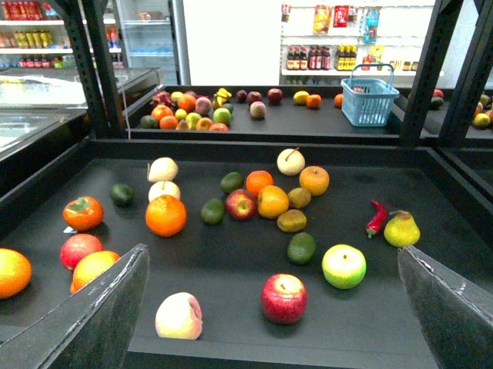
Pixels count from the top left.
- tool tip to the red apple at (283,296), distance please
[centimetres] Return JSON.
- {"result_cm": 44.7}
